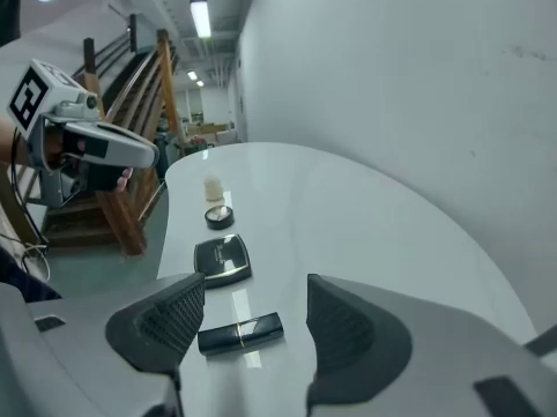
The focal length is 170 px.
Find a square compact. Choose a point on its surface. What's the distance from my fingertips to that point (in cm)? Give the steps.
Where the fingertips would meet: pixel (246, 273), depth: about 10.7 cm
Square compact: pixel (224, 258), depth: about 20.4 cm
Ahead = object depth - fingertip depth = 20.4 - 10.7 = 9.7 cm
Right of the fingertips: about -3.3 cm
Down from the fingertips: about 2.9 cm
Total distance = sqrt(ahead^2 + right^2 + down^2) = sqrt(9.7^2 + (-3.3)^2 + 2.9^2) = 10.6 cm
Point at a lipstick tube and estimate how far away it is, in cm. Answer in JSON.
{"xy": [242, 332], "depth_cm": 12.8}
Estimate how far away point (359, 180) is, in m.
0.40
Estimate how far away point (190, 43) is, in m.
2.92
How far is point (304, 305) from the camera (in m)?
0.16
